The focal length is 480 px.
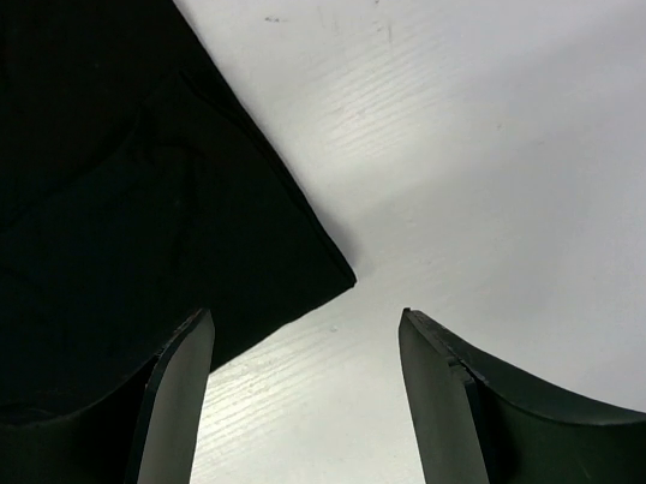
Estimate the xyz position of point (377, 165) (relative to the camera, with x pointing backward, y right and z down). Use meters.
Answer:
(-0.233, 0.026, -0.037)

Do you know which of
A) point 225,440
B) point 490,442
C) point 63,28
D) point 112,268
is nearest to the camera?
point 490,442

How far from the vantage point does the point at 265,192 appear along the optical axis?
0.760 feet

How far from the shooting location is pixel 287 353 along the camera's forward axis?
0.255 meters

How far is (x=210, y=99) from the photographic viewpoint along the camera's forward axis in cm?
22.0

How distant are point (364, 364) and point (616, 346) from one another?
0.141 m

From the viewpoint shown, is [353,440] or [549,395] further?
[353,440]

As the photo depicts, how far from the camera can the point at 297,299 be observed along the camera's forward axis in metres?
0.246

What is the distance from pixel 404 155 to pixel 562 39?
89 millimetres

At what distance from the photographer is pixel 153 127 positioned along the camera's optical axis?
221mm

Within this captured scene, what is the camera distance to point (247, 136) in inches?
8.84

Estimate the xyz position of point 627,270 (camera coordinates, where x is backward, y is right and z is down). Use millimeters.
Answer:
(-256, 162, 15)

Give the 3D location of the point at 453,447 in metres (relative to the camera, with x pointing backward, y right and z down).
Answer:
(-0.093, 0.026, 0.041)

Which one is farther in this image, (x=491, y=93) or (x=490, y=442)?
(x=491, y=93)

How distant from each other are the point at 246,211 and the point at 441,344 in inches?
5.75

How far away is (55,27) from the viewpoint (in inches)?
8.17

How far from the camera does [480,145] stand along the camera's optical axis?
23.4 cm

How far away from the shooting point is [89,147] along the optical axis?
22.1 centimetres

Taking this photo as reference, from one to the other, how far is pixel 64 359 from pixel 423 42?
243mm

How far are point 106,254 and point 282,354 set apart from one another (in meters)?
0.106

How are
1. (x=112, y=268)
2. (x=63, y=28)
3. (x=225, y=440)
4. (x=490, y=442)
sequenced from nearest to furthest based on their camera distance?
(x=490, y=442) < (x=63, y=28) < (x=112, y=268) < (x=225, y=440)

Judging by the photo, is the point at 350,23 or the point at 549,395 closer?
the point at 549,395

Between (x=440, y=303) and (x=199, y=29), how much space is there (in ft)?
0.587
